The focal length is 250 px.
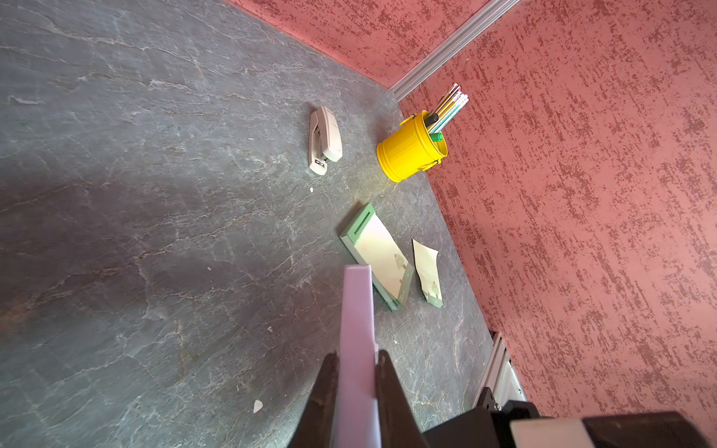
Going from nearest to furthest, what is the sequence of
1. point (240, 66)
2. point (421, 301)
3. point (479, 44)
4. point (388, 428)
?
1. point (388, 428)
2. point (240, 66)
3. point (421, 301)
4. point (479, 44)

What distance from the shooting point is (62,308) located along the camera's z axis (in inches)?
6.35

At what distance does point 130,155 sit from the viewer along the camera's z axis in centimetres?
21.6

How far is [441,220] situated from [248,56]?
0.544 metres

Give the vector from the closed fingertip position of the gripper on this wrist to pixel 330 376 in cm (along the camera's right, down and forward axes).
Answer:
(-0.8, -0.6, -1.8)

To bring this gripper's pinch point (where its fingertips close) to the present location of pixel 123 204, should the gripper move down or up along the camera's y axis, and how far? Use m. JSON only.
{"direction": "up", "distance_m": 0.064}

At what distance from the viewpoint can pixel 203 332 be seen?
211 millimetres

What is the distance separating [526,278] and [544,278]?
37 millimetres

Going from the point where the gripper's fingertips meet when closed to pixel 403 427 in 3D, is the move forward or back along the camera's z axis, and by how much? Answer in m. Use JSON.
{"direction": "back", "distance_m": 0.035}

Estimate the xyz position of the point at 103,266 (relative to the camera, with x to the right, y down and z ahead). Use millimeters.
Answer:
(-182, 30, 181)

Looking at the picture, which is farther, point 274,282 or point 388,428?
point 274,282

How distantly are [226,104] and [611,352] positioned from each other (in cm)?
88.4

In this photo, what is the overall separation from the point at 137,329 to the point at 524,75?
817mm

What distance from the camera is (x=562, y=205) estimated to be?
1.942 feet

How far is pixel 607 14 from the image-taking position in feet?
1.693

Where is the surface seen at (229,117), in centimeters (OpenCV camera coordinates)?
(-15.2, -11.8, 30.2)

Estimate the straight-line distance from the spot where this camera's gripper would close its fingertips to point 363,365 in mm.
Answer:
13

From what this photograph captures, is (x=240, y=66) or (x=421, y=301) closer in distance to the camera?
(x=240, y=66)

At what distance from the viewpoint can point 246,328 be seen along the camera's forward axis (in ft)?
0.775

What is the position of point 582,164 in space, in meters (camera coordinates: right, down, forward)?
(0.508, -0.122, 0.564)

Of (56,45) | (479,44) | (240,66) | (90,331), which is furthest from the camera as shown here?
(479,44)

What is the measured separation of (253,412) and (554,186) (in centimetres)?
71.7

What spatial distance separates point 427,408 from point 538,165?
565 mm

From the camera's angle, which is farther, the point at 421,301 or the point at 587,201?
the point at 587,201

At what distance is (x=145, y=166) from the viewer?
22.2 centimetres

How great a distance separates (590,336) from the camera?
0.588 m

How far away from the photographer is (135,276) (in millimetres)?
192
